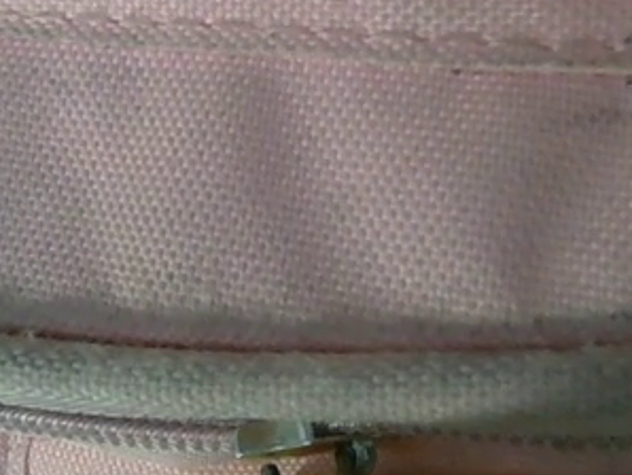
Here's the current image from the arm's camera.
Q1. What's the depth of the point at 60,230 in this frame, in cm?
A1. 7.1 centimetres

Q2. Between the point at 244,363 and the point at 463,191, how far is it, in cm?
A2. 2.3 centimetres

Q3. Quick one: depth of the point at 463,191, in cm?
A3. 6.9 centimetres

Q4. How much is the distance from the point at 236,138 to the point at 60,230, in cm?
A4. 1.7 centimetres

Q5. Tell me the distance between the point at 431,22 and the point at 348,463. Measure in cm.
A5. 4.2 centimetres

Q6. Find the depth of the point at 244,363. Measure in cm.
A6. 6.8 centimetres

